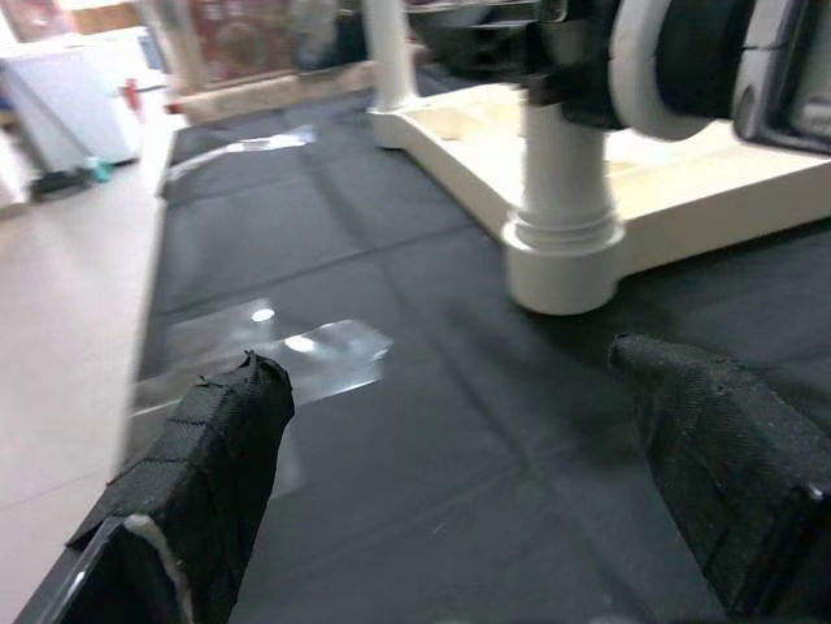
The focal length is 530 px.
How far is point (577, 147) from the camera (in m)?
0.225
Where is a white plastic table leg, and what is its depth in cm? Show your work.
Pixel: (564, 234)
Edges: (519, 206), (615, 216)
Apparent span = √((615 - 519)² + (216 - 206)²) = 97 px
Real span ≈ 4.5 cm
Distance = focal length · real span / apparent span = 530 · 4.5 / 97 = 24.6 cm
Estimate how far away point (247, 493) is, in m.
0.083
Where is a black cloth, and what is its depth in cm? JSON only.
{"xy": [477, 488], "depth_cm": 19.6}
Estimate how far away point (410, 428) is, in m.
0.225
